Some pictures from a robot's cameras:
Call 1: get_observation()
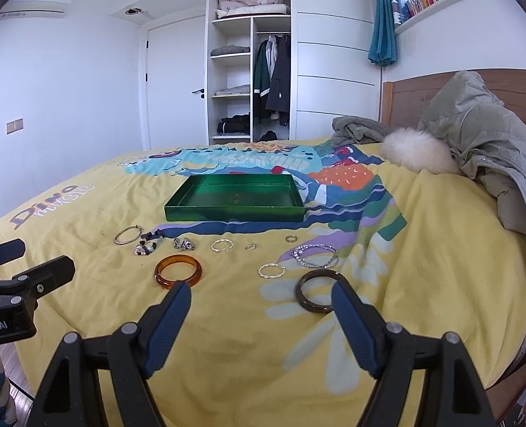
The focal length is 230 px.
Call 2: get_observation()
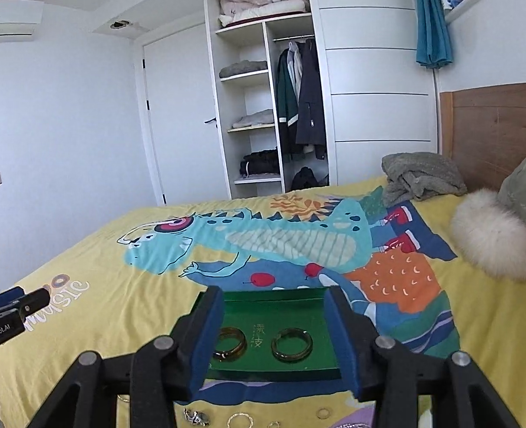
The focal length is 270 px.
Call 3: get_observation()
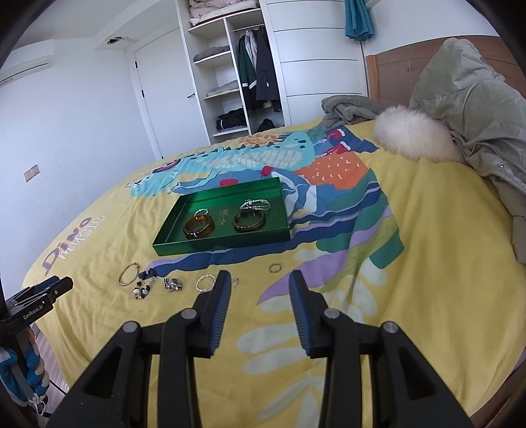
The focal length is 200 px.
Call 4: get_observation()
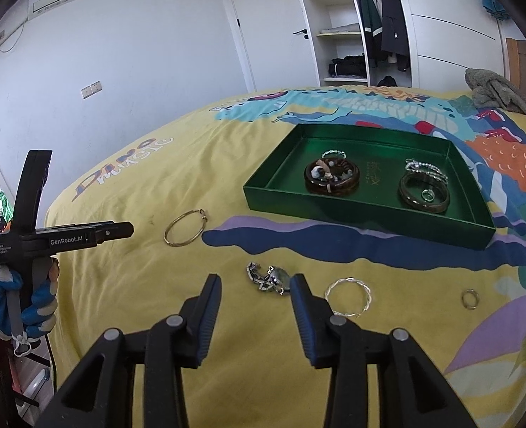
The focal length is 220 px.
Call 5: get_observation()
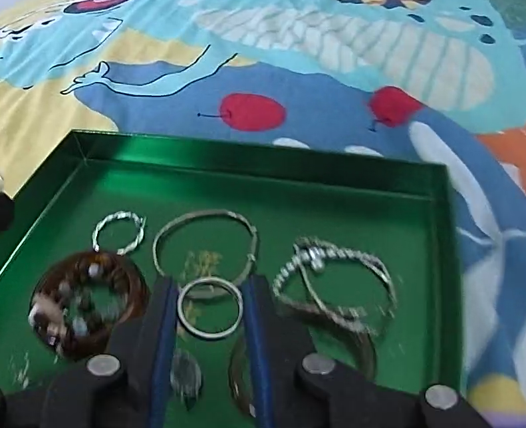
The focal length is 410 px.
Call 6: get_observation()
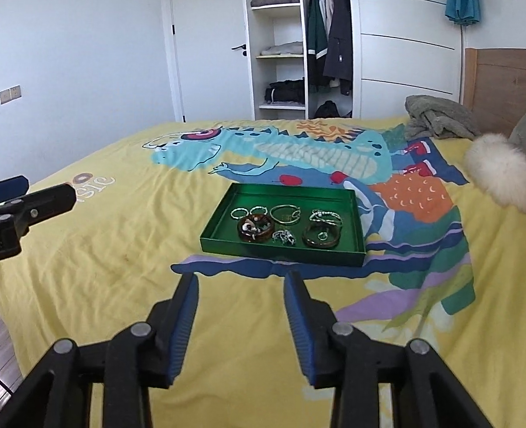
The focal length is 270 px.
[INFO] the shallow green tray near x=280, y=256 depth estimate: 0.47 m
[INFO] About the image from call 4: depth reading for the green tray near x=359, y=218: 0.21 m
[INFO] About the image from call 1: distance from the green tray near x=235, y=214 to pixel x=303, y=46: 1.66 m
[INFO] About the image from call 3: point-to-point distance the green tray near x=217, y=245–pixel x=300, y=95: 1.49 m
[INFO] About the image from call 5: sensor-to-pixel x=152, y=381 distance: 0.08 m
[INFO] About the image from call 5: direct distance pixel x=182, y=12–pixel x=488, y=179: 0.55 m
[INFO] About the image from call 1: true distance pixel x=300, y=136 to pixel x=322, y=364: 1.75 m
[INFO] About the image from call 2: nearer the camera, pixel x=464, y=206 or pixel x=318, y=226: Pixel x=464, y=206
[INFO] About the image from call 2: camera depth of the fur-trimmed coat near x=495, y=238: 0.35 m
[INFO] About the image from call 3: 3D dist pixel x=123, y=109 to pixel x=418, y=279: 2.90 m
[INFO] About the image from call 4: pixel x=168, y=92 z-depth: 1.62 m
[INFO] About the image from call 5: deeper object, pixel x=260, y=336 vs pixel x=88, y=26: Pixel x=88, y=26
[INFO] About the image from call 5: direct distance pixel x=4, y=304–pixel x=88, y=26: 0.58 m
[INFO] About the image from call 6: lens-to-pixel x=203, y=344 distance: 0.34 m
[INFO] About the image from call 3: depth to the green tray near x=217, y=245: 0.40 m
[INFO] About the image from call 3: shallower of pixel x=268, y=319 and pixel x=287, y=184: Pixel x=268, y=319
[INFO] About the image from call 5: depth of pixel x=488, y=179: 0.26 m
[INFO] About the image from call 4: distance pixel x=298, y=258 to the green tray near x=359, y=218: 0.07 m
